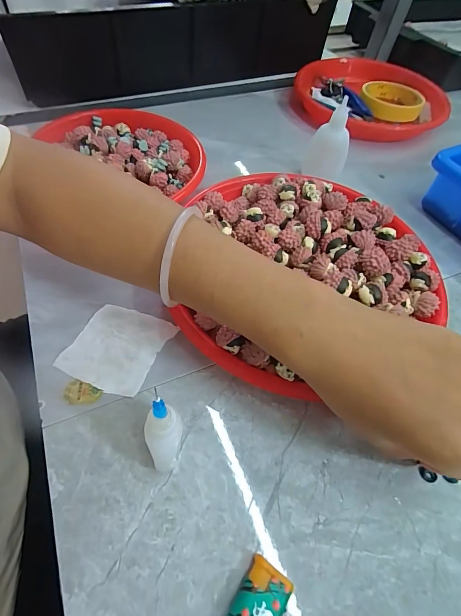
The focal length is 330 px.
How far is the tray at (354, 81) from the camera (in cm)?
49.9
